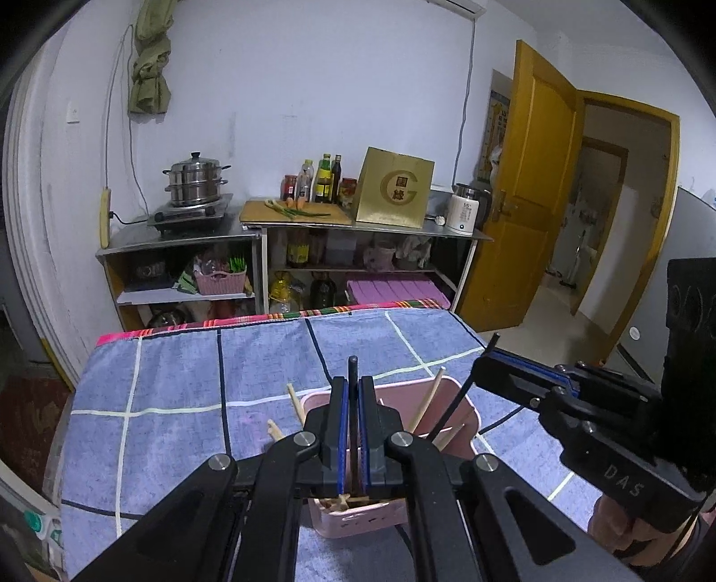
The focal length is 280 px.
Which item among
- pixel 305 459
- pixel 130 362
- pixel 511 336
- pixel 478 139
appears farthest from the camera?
pixel 511 336

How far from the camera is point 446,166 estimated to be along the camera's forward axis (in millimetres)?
1450

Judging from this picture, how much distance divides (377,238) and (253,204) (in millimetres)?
744

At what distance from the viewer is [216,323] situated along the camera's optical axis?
17.90 inches

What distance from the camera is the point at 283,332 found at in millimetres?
466

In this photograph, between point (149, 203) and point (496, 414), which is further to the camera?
point (149, 203)

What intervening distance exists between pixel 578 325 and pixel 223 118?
11.157 feet

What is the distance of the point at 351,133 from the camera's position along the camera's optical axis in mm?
1225

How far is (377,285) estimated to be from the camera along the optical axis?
4.881 feet

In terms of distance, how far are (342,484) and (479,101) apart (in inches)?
76.97

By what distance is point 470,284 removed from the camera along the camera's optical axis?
1483 millimetres

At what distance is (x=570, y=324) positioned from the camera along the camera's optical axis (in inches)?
85.62

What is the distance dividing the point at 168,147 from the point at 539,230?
225.1cm

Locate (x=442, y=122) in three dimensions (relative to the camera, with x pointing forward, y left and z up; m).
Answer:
(1.276, -0.515, 1.121)

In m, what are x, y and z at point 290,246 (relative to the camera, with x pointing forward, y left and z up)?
(1.352, 0.329, 0.342)

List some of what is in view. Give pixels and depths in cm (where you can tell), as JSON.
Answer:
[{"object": "yellow door", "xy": [519, 179], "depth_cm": 119.9}, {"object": "gold box", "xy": [394, 188], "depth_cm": 101.6}, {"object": "cutting board", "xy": [317, 220], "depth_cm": 101.4}, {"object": "blue checked cloth", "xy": [179, 381], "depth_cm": 34.5}, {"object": "pink utensil basket", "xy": [463, 410], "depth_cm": 22.9}, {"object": "black chopstick", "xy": [352, 370]}]

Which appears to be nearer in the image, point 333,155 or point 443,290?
point 333,155

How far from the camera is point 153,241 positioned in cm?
82.4
